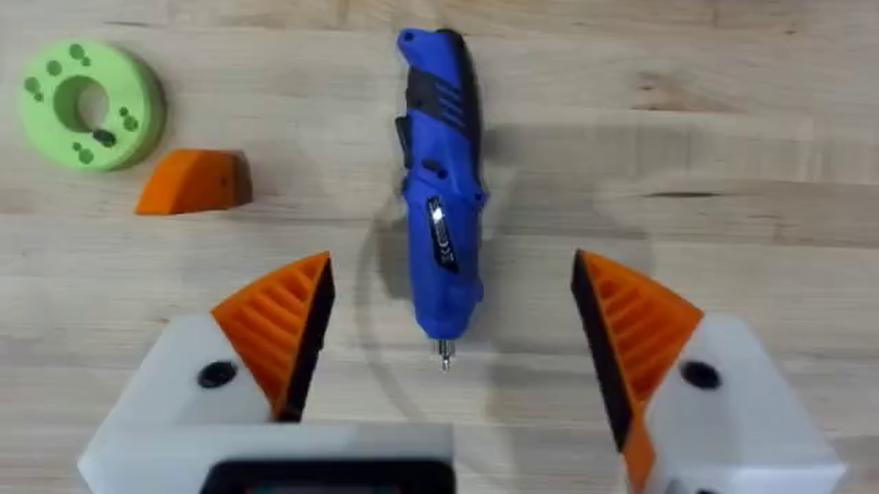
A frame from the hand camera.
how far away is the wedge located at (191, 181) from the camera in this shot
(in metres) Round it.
About 0.29 m

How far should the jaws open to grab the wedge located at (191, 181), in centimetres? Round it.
About 4 cm

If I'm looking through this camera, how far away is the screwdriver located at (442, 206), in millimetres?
About 318 mm

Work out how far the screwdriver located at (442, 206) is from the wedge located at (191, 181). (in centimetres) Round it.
About 15 cm

